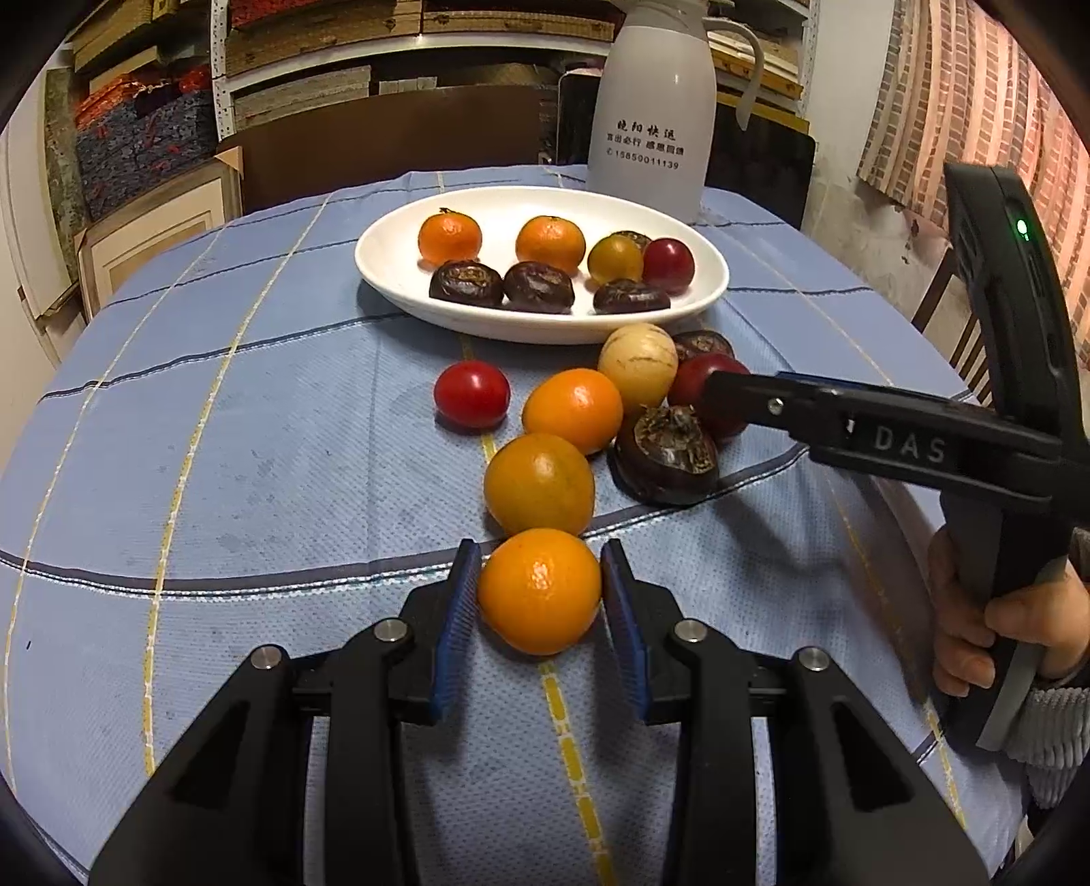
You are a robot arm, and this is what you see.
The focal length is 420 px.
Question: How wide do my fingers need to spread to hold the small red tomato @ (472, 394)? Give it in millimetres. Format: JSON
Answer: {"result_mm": 32}

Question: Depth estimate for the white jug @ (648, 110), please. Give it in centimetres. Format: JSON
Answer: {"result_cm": 31.0}

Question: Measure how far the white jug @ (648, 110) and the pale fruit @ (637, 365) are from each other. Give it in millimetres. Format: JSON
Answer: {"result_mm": 346}

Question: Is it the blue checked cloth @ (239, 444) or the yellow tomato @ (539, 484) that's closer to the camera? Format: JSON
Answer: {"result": "yellow tomato"}

